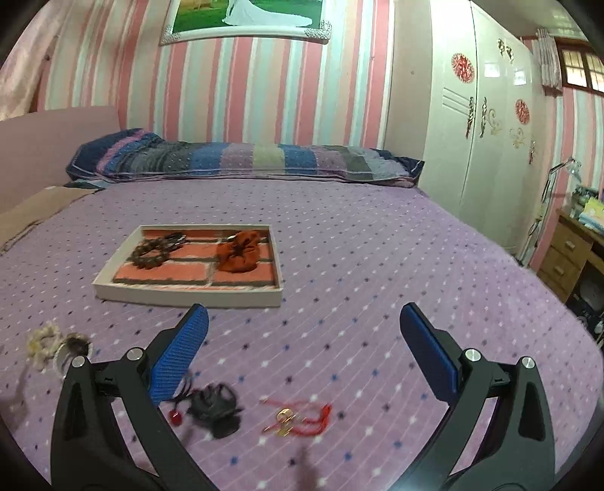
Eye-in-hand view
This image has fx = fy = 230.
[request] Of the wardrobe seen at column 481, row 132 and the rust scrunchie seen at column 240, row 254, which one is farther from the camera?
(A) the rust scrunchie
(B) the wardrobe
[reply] B
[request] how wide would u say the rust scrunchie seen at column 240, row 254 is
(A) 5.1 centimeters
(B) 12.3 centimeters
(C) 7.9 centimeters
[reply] C
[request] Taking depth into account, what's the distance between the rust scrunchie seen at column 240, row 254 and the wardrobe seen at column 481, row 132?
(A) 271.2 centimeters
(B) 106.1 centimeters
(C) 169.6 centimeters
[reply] C
